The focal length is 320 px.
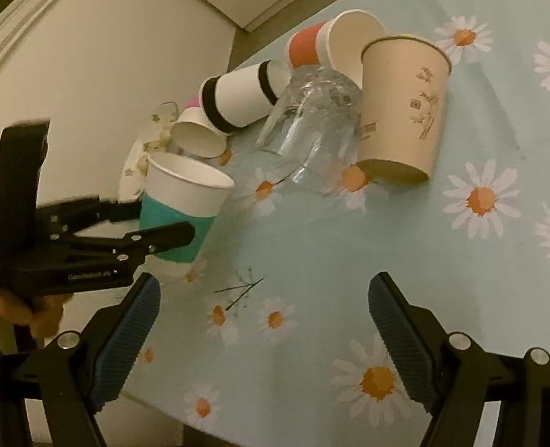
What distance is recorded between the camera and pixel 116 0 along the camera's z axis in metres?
0.891

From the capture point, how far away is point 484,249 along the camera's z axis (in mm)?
160

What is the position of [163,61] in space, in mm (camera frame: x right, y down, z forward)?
(-430, -620, 1047)

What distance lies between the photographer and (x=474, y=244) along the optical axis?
6.54 inches

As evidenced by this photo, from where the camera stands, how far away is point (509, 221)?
0.153 m

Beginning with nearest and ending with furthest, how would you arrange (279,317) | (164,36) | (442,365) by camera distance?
(442,365)
(279,317)
(164,36)

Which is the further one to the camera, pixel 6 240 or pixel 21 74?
pixel 21 74

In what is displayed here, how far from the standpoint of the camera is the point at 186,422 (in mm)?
280

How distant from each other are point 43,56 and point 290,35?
0.805 m

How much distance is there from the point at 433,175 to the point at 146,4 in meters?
1.374

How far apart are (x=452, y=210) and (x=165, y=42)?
127.7 centimetres

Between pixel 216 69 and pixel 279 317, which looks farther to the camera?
pixel 216 69

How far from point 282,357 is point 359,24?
27.6cm

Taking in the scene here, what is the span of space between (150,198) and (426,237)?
0.200 meters

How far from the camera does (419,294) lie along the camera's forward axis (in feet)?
0.596

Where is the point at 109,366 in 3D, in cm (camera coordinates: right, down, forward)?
(-4.4, 4.0, 7.1)

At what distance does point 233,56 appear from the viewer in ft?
4.590

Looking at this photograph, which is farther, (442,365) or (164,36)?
(164,36)

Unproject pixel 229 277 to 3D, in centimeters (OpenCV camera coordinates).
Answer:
(-4.5, 5.5, 30.9)

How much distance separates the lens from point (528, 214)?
5.67 inches

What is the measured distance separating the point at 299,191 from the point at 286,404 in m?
0.183

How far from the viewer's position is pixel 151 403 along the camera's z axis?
1.088 ft

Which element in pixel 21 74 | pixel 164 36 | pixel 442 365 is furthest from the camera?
pixel 164 36
